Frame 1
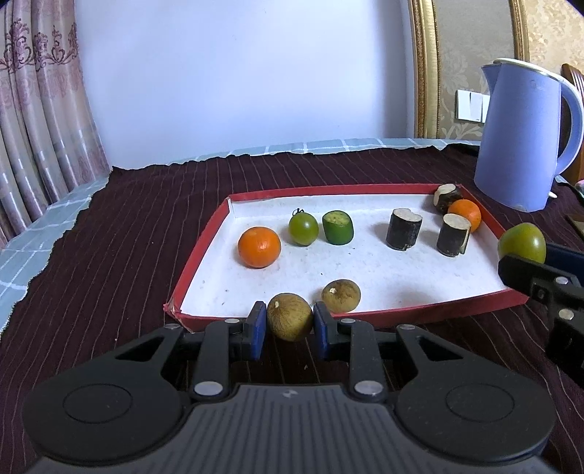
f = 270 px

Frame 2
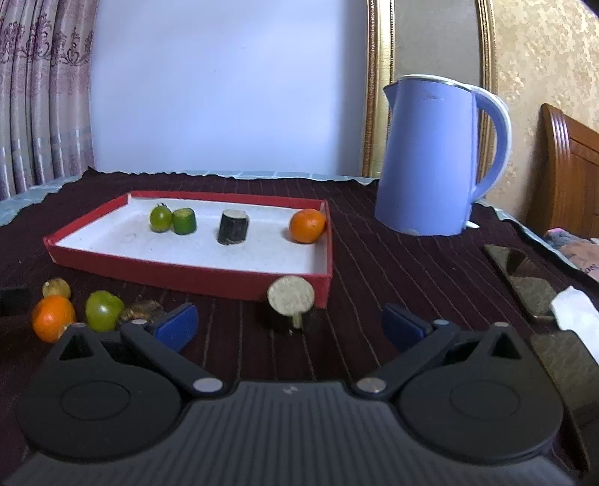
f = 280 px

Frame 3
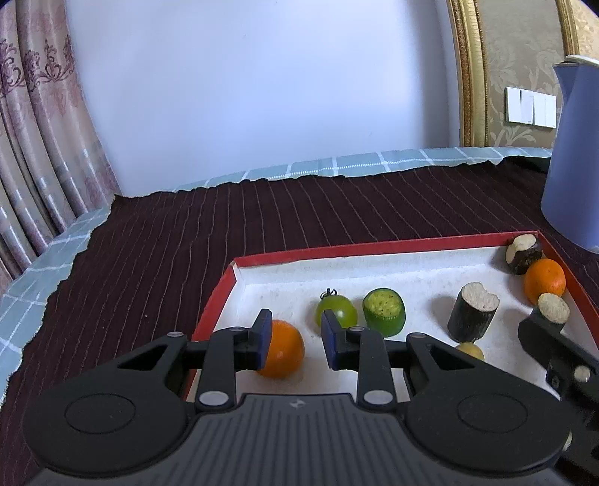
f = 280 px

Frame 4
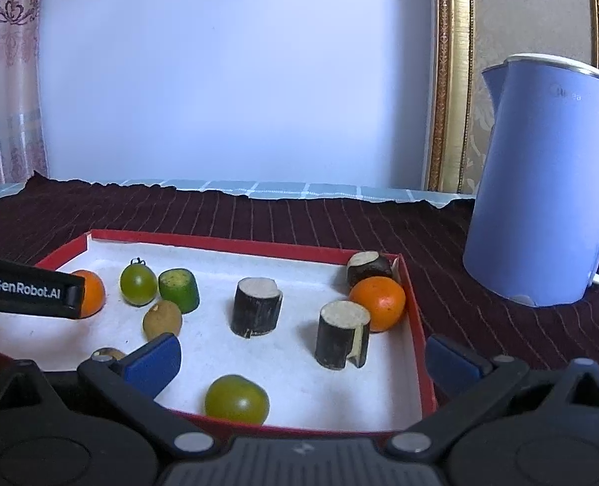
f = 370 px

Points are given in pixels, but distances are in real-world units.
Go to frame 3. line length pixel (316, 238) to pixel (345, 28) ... 23.3 in
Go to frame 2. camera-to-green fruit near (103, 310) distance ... 6.5 in
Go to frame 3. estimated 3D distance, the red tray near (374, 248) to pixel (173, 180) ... 34.7 in
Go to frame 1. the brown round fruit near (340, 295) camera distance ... 8.0 in
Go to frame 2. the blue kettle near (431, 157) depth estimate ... 12.9 in
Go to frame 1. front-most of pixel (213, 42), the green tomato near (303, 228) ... the green tomato near (303, 228)
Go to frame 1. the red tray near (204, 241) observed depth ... 10.8 in
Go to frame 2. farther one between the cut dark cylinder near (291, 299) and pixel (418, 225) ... pixel (418, 225)
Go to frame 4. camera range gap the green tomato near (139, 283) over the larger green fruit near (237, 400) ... 4.3 in
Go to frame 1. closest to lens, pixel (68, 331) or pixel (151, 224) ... pixel (68, 331)
